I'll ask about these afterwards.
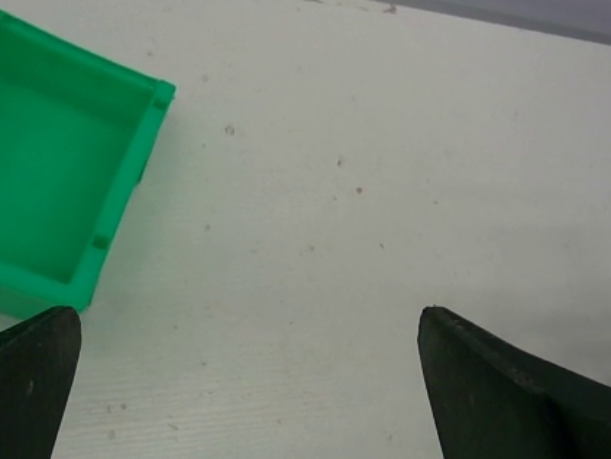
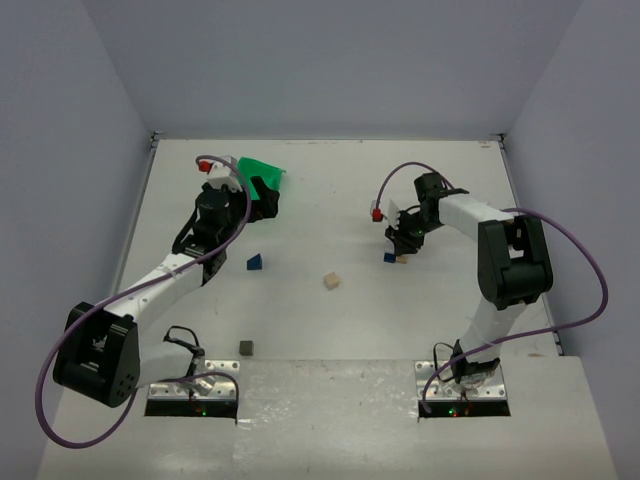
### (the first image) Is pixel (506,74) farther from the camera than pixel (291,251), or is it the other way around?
Pixel (506,74).

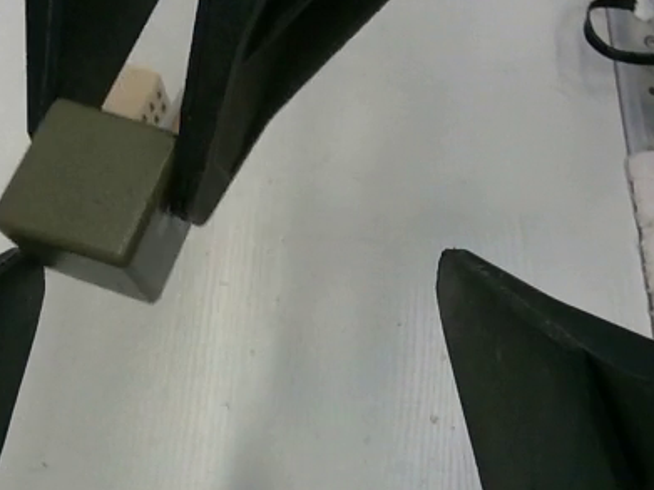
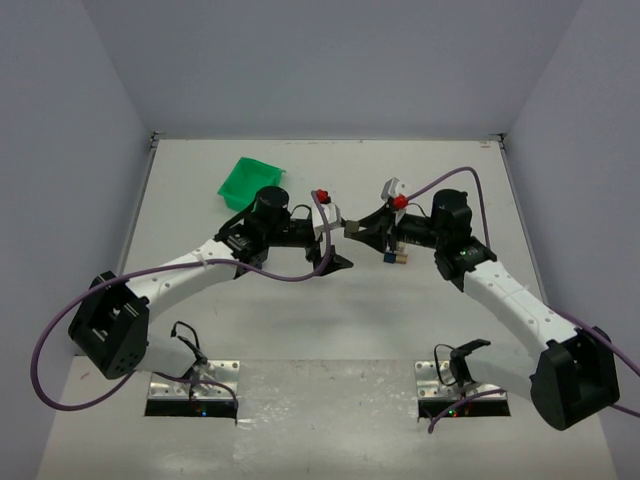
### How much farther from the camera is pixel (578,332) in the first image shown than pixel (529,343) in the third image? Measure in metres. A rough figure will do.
0.37m.

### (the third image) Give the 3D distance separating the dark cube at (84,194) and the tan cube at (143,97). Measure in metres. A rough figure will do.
About 0.24m.

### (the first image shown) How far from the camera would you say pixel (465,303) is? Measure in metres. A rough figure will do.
About 0.44m.

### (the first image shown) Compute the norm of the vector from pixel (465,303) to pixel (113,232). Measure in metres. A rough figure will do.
About 0.28m.

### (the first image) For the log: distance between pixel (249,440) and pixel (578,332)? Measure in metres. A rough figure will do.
About 0.30m.

